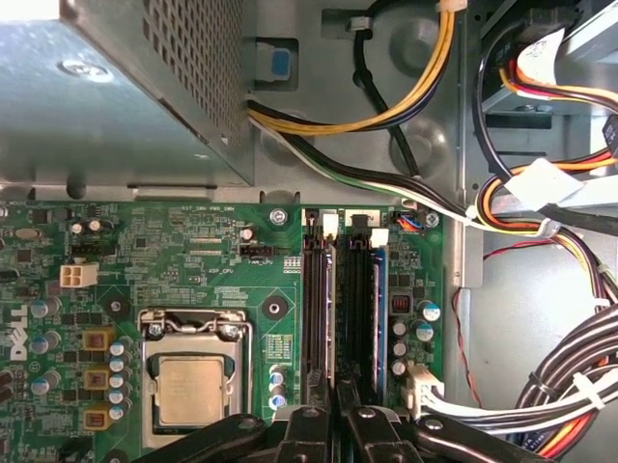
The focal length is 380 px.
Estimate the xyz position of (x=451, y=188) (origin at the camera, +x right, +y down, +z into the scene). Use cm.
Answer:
(7.3, -2.5, 19.4)

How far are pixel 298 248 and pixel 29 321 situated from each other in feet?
0.44

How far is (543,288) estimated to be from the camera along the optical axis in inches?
7.84

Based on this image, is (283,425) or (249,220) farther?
(249,220)

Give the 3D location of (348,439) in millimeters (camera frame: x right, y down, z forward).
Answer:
(10, 53, 98)

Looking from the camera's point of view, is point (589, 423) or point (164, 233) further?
point (164, 233)

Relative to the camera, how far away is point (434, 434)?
9.3cm

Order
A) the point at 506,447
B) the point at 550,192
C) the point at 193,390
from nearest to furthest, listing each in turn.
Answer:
the point at 506,447, the point at 550,192, the point at 193,390

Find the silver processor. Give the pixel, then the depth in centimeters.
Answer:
(191, 389), 17.6 centimeters

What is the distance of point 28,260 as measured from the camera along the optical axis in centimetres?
18.0

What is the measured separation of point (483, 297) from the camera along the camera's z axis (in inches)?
7.80

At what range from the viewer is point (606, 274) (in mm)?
148

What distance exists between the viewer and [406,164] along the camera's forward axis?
0.19 meters

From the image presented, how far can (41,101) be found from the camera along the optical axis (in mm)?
66

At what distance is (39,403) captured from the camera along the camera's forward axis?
0.18 metres

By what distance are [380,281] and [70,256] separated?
0.476ft

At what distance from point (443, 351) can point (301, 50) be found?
0.17m

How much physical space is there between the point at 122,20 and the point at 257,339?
15.2cm
